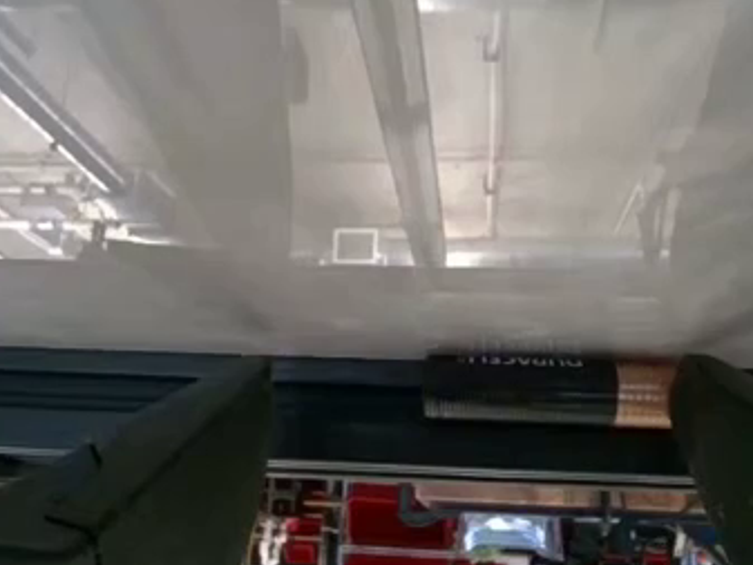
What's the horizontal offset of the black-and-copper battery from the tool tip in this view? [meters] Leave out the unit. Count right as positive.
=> +0.006
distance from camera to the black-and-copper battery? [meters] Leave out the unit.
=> 0.115
